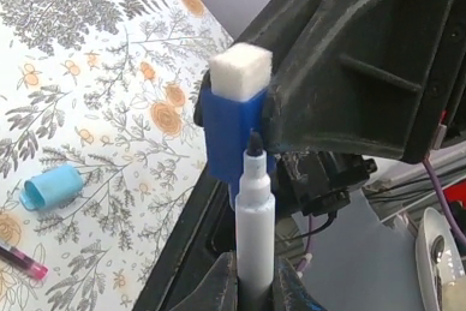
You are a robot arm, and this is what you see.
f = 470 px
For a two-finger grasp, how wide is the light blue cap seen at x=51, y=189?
2.4 cm
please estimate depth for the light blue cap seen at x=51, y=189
34.2 cm
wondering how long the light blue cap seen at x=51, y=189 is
4.7 cm
